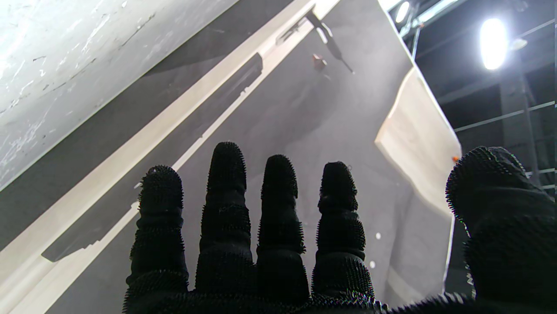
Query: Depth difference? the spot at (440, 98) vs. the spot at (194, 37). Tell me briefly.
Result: Around 2.568 m deeper.
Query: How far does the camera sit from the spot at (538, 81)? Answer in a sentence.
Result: It's about 2.537 m away.
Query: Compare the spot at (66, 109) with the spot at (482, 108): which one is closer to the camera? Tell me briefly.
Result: Going with the spot at (66, 109).
